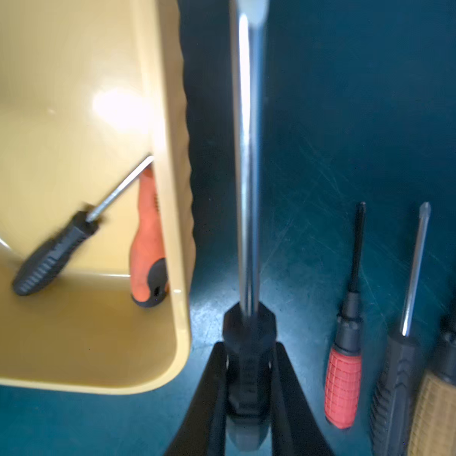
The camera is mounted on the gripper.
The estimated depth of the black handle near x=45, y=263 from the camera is 6.3 in.
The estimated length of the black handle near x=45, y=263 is 2.6 in.
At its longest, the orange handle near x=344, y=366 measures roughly 1.7 in.
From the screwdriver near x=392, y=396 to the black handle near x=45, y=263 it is 8.7 in.
